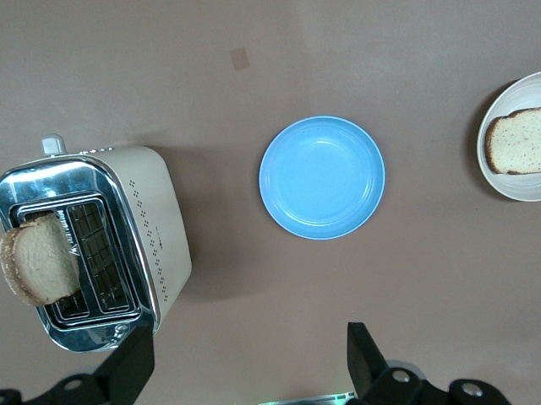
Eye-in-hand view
Query: For horizontal centring in the photo, must the toaster travel left or right?
Result: Right
Query: gripper left or right of the bread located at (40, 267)?
Result: Right
Query: Direction in the image for moving the toaster to the bread? Answer up or down.
Result: Down
